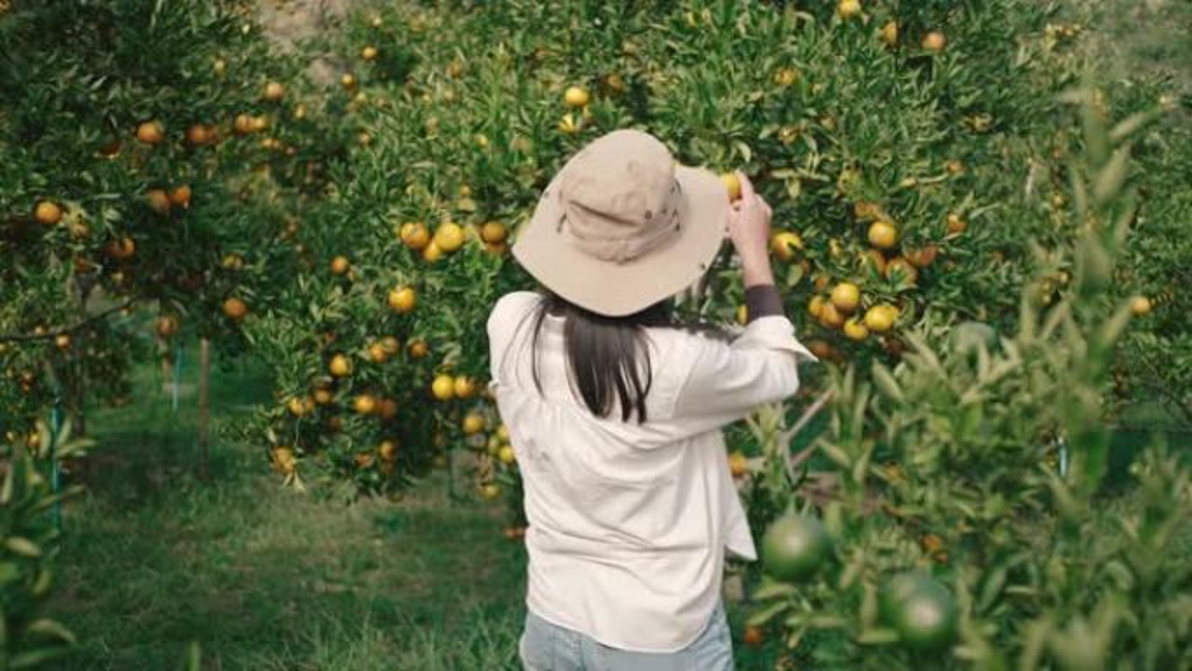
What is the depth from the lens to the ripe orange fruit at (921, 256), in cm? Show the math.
Edge pixels: (904, 258), (938, 250)
Physical size across the line of sight ≈ 9.0 cm
Apparent size = √((938 - 904)² + (258 - 250)²) = 35 px
Focal length ≈ 1270 px
Depth = focal length × physical size / apparent size = 1270 × 9.0 / 35 = 326.6 cm
